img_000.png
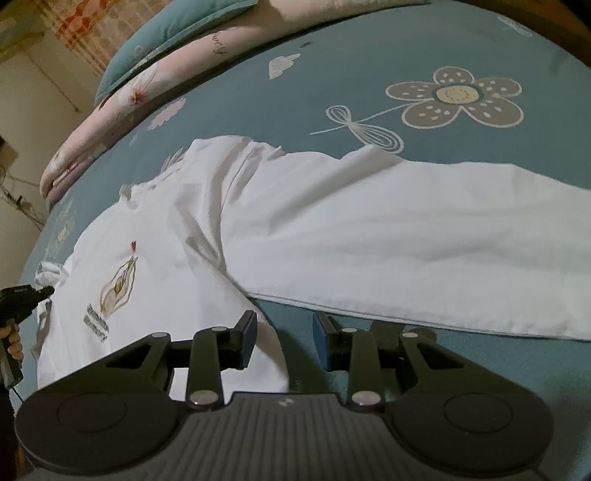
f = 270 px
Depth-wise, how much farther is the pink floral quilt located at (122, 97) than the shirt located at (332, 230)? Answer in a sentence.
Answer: From the viewpoint, the pink floral quilt located at (122, 97) is farther than the shirt located at (332, 230) by approximately 0.512 m.
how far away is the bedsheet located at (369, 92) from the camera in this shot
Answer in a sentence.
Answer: The bedsheet located at (369, 92) is at a depth of 0.274 m.
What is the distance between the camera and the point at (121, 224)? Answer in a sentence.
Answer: In camera coordinates, the point at (121, 224) has a depth of 0.386 m.
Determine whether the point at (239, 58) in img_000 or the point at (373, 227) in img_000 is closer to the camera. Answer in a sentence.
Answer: Of the point at (373, 227) in img_000 and the point at (239, 58) in img_000, the one nearer the lens is the point at (373, 227) in img_000.
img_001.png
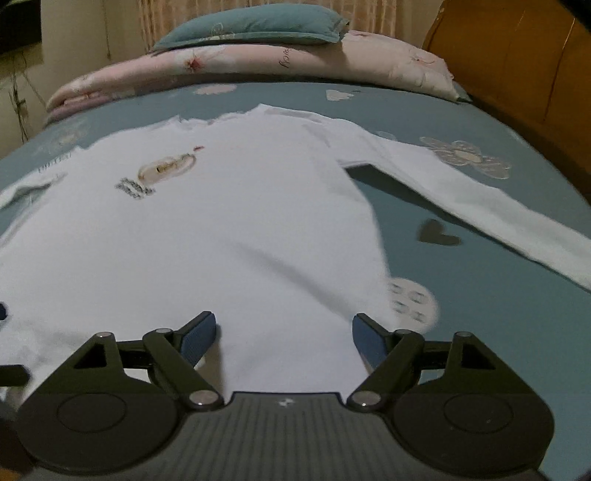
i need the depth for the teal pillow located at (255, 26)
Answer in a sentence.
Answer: The estimated depth of the teal pillow located at (255, 26) from the camera is 0.670 m.
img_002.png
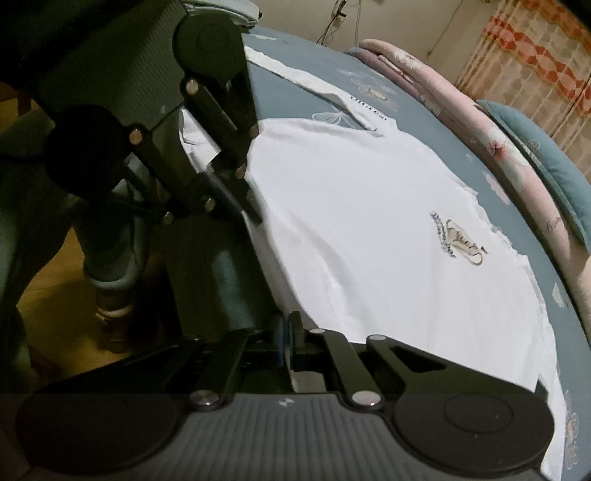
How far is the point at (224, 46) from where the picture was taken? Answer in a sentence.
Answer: Relative to the camera, the point at (224, 46) sits at a depth of 0.116 m.
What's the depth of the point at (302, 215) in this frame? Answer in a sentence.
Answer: The camera is separated from the point at (302, 215) by 0.226 m.
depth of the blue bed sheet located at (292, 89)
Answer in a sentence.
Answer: Looking through the camera, the blue bed sheet located at (292, 89) is about 0.425 m away.
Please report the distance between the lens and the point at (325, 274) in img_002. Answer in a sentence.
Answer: In camera coordinates, the point at (325, 274) in img_002 has a depth of 0.195 m.
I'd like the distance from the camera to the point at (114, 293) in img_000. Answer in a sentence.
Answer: The image puts the point at (114, 293) in img_000 at a depth of 0.289 m.
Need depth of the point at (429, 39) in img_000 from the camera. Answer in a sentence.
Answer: The depth of the point at (429, 39) in img_000 is 0.294 m.
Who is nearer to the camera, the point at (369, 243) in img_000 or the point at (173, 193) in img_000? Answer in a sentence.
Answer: Of the point at (369, 243) in img_000 and the point at (173, 193) in img_000, nearest the camera position is the point at (369, 243) in img_000.
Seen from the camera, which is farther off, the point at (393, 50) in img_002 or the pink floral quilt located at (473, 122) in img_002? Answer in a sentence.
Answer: Out of the point at (393, 50) in img_002 and the pink floral quilt located at (473, 122) in img_002, the one further from the camera is the point at (393, 50) in img_002.
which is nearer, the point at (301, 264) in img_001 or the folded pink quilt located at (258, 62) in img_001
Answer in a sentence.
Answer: Between the point at (301, 264) in img_001 and the folded pink quilt located at (258, 62) in img_001, the one that comes first in depth is the point at (301, 264) in img_001.
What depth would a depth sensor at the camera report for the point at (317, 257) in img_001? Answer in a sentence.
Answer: The image puts the point at (317, 257) in img_001 at a depth of 0.189 m.
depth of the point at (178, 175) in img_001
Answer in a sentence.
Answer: From where the picture was taken, the point at (178, 175) in img_001 is about 0.288 m away.
